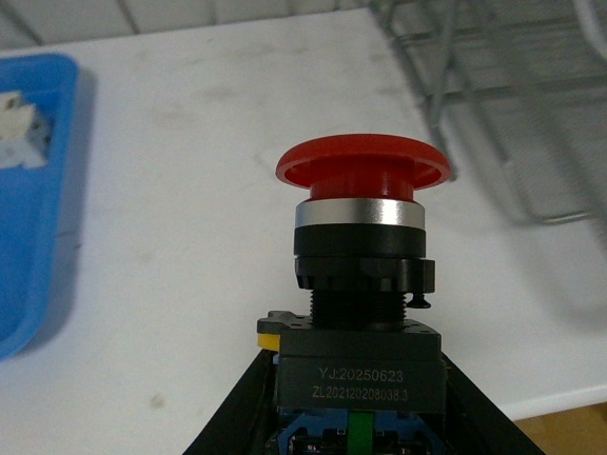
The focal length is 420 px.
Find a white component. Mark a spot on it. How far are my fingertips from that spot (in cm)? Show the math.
Where the fingertips would meet: at (345, 347), depth: about 10.2 cm
White component: at (10, 131), depth: about 36.1 cm
Forward = object depth - fingertip depth = 36.1 - 10.2 = 25.9 cm
Right of the fingertips: about -26.7 cm
Down from the fingertips: about -13.2 cm
Total distance = sqrt(forward^2 + right^2 + down^2) = sqrt(25.9^2 + (-26.7)^2 + (-13.2)^2) = 39.5 cm
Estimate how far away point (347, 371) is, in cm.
7.4
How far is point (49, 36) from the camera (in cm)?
46.4
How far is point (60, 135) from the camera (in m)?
0.364
